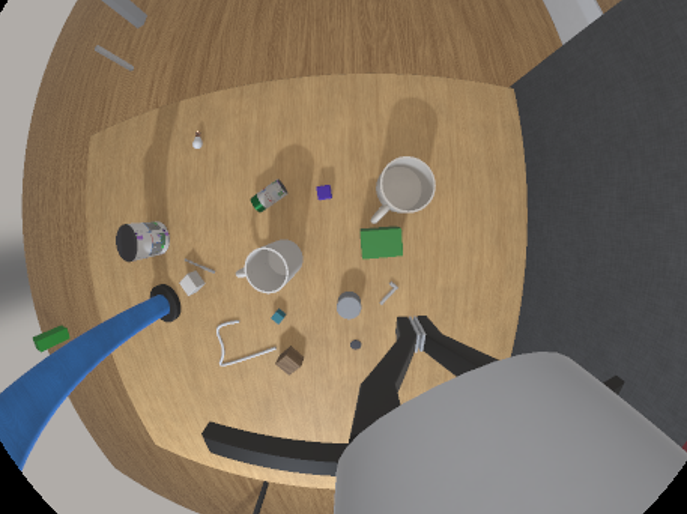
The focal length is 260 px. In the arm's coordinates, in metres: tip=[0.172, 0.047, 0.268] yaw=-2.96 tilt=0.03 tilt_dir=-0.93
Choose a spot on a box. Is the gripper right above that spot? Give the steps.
Box: pixel (381, 242)
Going straight down, the gripper lands at: (373, 246)
Gap right in the image ≈ 0.011 m
Gap up in the image ≈ 0.006 m
Image right, in the arm's axes = (cos(yaw), sin(yaw)) = (cos(-2.96), sin(-2.96)) = (-0.984, -0.181)
Image up, in the arm's axes = (-sin(yaw), cos(yaw)) = (0.181, -0.984)
Move = gap right · image right + gap up · image up = 0.011 · (-0.984, -0.181) + 0.006 · (0.181, -0.984) = (-0.010, -0.008) m
Target = tip + move = (0.172, 0.047) + (-0.010, -0.008) = (0.162, 0.039) m
Length of the move = √((-0.010)² + (-0.008)²) = 0.013 m
Lined up (within 0.02 m)? 0.013 < 0.02, so yes
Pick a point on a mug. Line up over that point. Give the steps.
Mug: pixel (405, 187)
Going straight down, the gripper lands at: (373, 246)
Gap right in the image ≈ 0.057 m
Gap up in the image ≈ 0.100 m
Image right, in the arm's axes = (cos(yaw), sin(yaw)) = (cos(-2.96), sin(-2.96)) = (-0.984, -0.181)
Image up, in the arm's axes = (-sin(yaw), cos(yaw)) = (0.181, -0.984)
Move = gap right · image right + gap up · image up = 0.057 · (-0.984, -0.181) + 0.100 · (0.181, -0.984) = (-0.038, -0.109) m
Target = tip + move = (0.172, 0.047) + (-0.038, -0.109) = (0.134, -0.062) m
Length of the move = √((-0.038)² + (-0.109)²) = 0.115 m
Lined up before the move (within 0.02 m)? 0.115 ≥ 0.02, so no
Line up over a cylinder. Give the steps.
Cylinder: pixel (349, 305)
Going straight down, the gripper lands at: (373, 246)
Gap right in the image ≈ -0.034 m
Gap up in the image ≈ -0.110 m
Image right, in the arm's axes = (cos(yaw), sin(yaw)) = (cos(-2.96), sin(-2.96)) = (-0.984, -0.181)
Image up, in the arm's axes = (-sin(yaw), cos(yaw)) = (0.181, -0.984)
Move = gap right · image right + gap up · image up = -0.034 · (-0.984, -0.181) + (-0.110) · (0.181, -0.984) = (0.014, 0.114) m
Target = tip + move = (0.172, 0.047) + (0.014, 0.114) = (0.186, 0.161) m
Length of the move = √(0.014² + 0.114²) = 0.115 m
Lined up before the move (within 0.02 m)? 0.115 ≥ 0.02, so no
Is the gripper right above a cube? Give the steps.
Cube: pixel (289, 361)
Going straight down, the gripper lands at: (373, 246)
Gap right in the image ≈ -0.146 m
Gap up in the image ≈ -0.235 m
Image right, in the arm's axes = (cos(yaw), sin(yaw)) = (cos(-2.96), sin(-2.96)) = (-0.984, -0.181)
Image up, in the arm's axes = (-sin(yaw), cos(yaw)) = (0.181, -0.984)
Move = gap right · image right + gap up · image up = -0.146 · (-0.984, -0.181) + (-0.235) · (0.181, -0.984) = (0.101, 0.258) m
Target = tip + move = (0.172, 0.047) + (0.101, 0.258) = (0.273, 0.305) m
Length of the move = √(0.101² + 0.258²) = 0.277 m
Lined up (within 0.02 m)? 0.277 ≥ 0.02, so no
